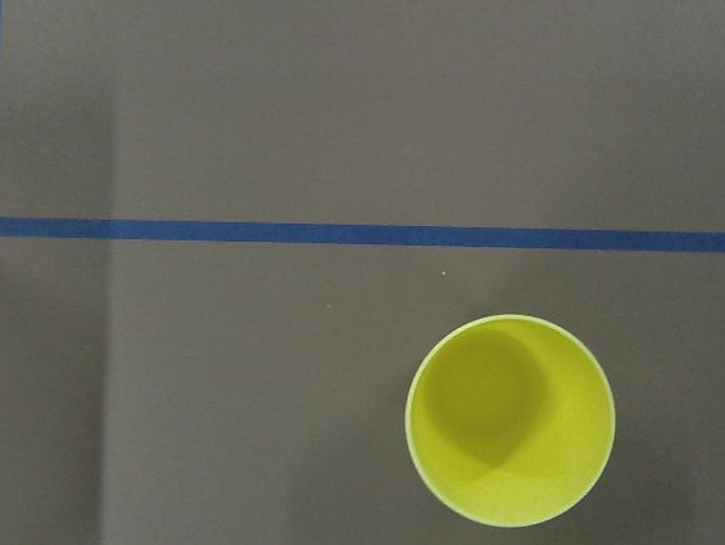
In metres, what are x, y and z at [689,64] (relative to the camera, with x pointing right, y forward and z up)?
(0.164, 0.299, 0.104)

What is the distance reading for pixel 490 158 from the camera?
0.996 ft

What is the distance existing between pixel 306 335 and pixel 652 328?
0.173m

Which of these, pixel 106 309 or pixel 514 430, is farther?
pixel 106 309

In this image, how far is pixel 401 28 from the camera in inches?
12.11

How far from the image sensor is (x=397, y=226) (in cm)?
30.6

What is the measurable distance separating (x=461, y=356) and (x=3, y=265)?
0.238 meters

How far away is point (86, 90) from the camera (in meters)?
0.316

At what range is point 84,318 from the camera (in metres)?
0.314

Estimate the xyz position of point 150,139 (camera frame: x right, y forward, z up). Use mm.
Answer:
(-108, 314, 68)

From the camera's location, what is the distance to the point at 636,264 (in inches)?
11.76

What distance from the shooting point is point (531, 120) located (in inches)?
11.93

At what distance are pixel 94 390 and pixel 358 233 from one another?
156mm

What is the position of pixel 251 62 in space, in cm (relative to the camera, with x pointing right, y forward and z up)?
(-5.6, 31.1, 10.7)

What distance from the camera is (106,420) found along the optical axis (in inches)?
12.30

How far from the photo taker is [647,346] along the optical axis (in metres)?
0.298

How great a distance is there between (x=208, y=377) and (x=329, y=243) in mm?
91

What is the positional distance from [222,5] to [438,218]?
0.508 feet

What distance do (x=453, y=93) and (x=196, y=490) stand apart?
0.239 metres
